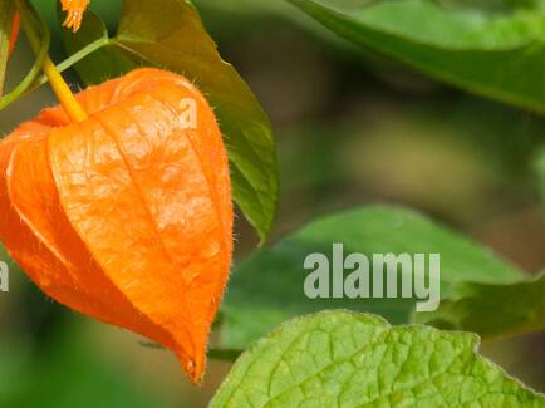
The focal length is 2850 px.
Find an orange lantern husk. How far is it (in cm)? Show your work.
Position in the image: (123, 210)
Edge pixels: (78, 98), (200, 377)
Size in pixels = sqrt((200 - 78)^2 + (377 - 98)^2) = 305 px
Physical size ≈ 5.0 cm
Distance from the camera = focal length * physical size / size in pixels = 2850 * 5.0 / 305 = 46.7 cm
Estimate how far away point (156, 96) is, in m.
0.472
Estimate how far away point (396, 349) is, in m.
0.481
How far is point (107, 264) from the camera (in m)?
0.469
